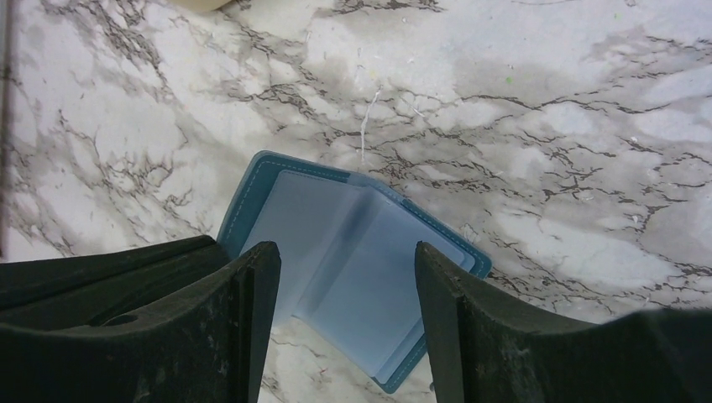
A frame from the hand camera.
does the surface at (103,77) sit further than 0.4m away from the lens No
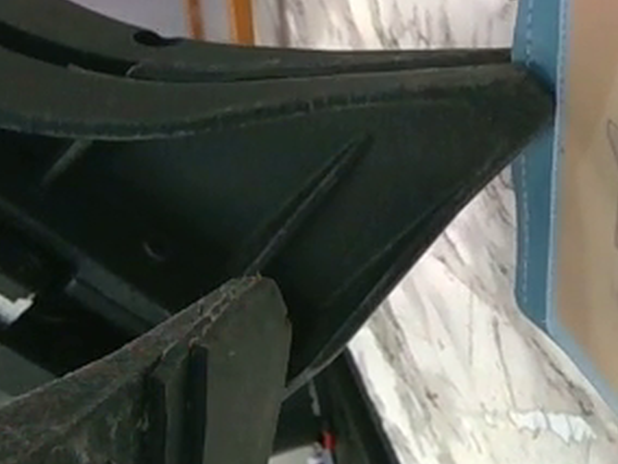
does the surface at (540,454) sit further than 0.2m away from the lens Yes
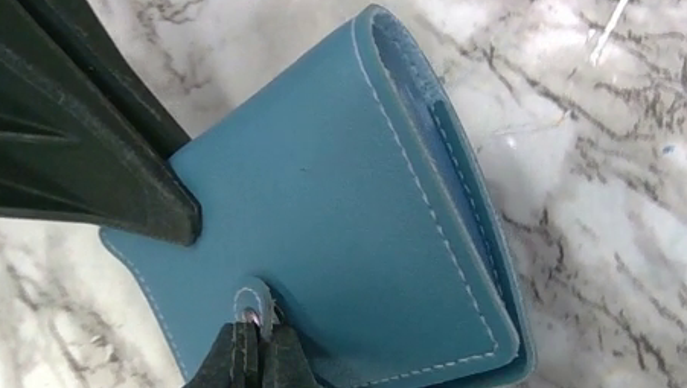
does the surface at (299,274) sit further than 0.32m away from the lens No
